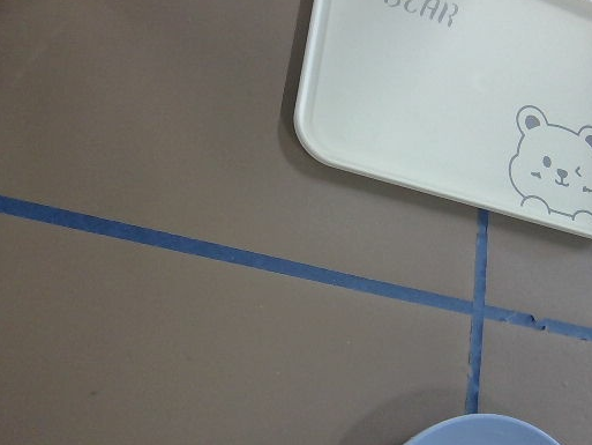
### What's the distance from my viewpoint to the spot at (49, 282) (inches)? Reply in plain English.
The distance between the lens and the spot at (49, 282) is 12.0 in.

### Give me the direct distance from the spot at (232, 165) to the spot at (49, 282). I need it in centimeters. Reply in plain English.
The straight-line distance between the spot at (232, 165) and the spot at (49, 282) is 13.2 cm.

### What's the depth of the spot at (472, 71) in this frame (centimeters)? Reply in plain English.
The depth of the spot at (472, 71) is 43.5 cm.

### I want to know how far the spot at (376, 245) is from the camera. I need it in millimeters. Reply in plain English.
The depth of the spot at (376, 245) is 376 mm.

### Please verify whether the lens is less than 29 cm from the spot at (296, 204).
nope

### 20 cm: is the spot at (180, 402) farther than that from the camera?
yep

